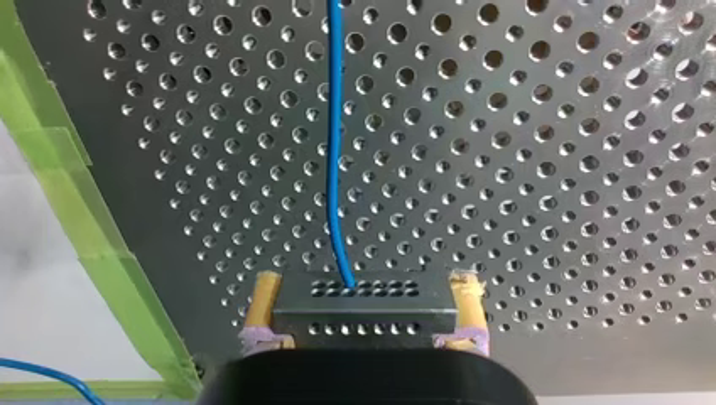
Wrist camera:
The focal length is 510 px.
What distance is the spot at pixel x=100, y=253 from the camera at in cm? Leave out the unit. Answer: 33.6
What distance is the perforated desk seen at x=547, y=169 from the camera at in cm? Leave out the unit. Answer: 26.2
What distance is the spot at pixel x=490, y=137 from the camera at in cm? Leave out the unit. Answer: 25.4
